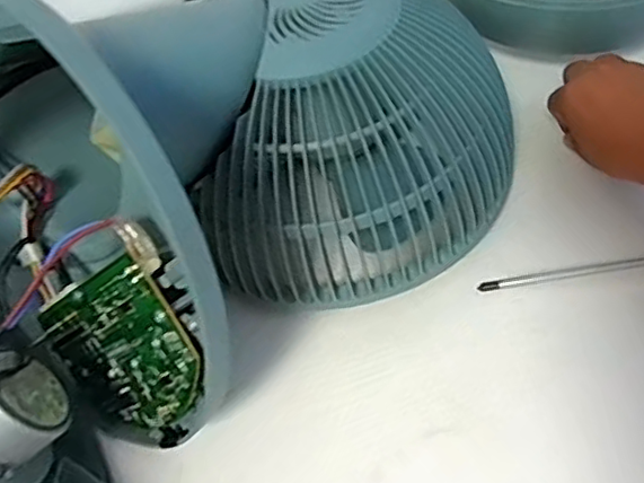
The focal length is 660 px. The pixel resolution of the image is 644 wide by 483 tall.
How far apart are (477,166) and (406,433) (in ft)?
0.621

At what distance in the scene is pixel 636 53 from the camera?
21.25 inches

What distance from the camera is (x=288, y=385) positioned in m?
0.414

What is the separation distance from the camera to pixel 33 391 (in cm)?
33.5

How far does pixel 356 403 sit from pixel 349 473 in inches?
1.52

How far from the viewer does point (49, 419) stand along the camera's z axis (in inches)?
12.92

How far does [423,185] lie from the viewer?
17.42 inches

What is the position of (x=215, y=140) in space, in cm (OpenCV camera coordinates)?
(-5.3, -5.5, 36.7)

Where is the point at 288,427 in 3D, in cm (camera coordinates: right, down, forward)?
(-1.5, 10.5, 39.8)

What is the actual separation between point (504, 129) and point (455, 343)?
16.2cm

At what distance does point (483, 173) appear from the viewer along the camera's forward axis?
460 mm

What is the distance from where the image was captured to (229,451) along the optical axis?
39.5 cm

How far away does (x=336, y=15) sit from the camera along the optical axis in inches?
14.40

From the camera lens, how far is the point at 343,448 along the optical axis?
0.384 metres

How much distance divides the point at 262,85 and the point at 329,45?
0.043 meters

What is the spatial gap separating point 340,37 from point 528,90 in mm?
221

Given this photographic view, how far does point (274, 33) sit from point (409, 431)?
0.771 feet

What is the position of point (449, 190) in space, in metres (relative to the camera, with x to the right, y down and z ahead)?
(0.093, -0.037, 0.456)
